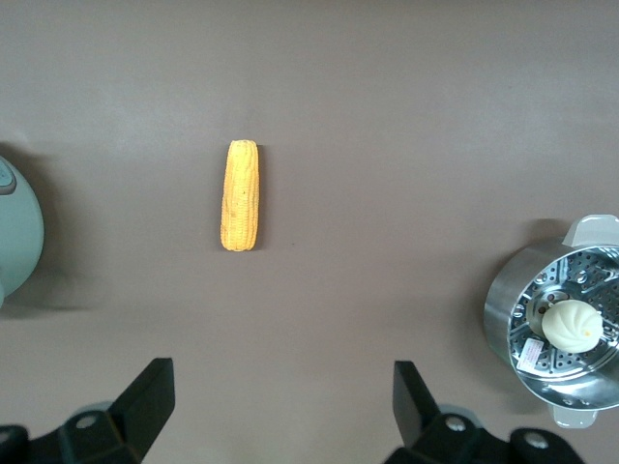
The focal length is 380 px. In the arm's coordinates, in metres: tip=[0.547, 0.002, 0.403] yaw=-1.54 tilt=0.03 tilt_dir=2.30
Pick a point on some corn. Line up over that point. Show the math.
Corn: at (242, 181)
Where the gripper would land: (307, 237)
Gap right in the image ≈ -0.085 m
Gap up in the image ≈ 0.085 m
Image right, in the arm's axes = (cos(yaw), sin(yaw)) = (cos(-1.54), sin(-1.54)) = (0.031, -1.000)
Image up, in the arm's axes = (-sin(yaw), cos(yaw)) = (1.000, 0.031)
Move = gap right · image right + gap up · image up = -0.085 · (0.031, -1.000) + 0.085 · (1.000, 0.031) = (0.082, 0.088) m
Goal = tip + move = (0.547, 0.002) + (0.082, 0.088) = (0.629, 0.090) m
Distance to move = √(0.082² + 0.088²) = 0.120 m
Lined up already (within 0.02 m)? 0.120 ≥ 0.02, so no
